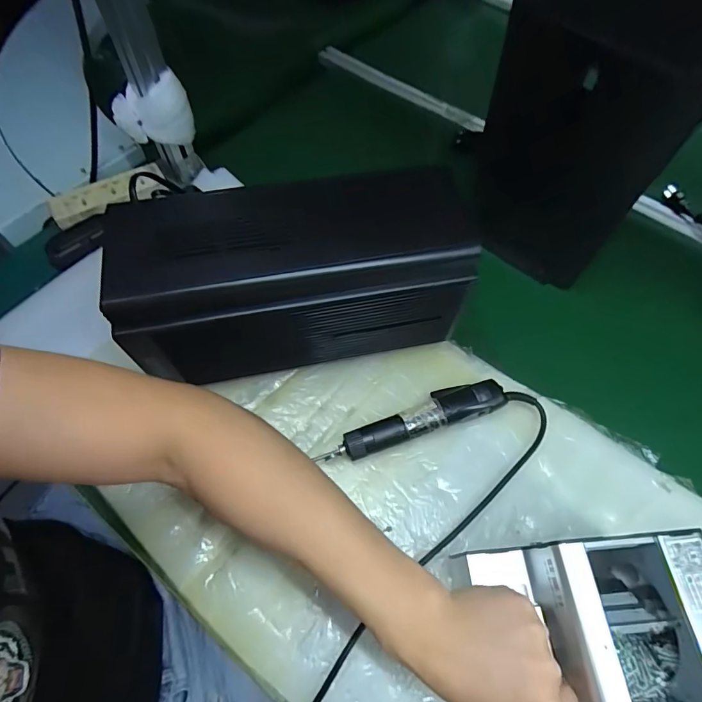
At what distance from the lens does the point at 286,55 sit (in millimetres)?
994

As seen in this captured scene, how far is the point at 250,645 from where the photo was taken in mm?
429

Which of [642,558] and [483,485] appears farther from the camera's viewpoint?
[483,485]

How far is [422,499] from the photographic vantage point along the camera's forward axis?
493 mm

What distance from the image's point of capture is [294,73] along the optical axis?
1.041m

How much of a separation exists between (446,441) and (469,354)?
12.6 centimetres

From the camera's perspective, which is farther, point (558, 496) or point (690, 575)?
point (558, 496)

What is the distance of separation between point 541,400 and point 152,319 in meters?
0.451

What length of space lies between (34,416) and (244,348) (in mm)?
224

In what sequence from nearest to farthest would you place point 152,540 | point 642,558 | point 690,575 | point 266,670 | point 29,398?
point 29,398, point 690,575, point 642,558, point 266,670, point 152,540

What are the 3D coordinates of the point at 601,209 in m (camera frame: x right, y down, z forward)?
(0.316, -0.178, 0.551)

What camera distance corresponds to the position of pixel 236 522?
0.313 m

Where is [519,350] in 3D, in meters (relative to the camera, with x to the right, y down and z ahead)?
(0.271, -0.001, 0.703)

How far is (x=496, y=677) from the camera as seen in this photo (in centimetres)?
28.5

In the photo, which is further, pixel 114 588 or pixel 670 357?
pixel 670 357

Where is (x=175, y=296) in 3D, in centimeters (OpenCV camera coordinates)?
(-15.8, -4.9, 39.3)

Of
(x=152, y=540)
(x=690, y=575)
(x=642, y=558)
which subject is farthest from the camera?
(x=152, y=540)

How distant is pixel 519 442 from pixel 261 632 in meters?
0.342

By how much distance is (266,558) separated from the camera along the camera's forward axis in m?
0.459

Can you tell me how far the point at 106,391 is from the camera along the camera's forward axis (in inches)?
11.36

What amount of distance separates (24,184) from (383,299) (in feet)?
2.216

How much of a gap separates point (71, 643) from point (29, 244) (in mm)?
567

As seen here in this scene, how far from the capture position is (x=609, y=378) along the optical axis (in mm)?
672
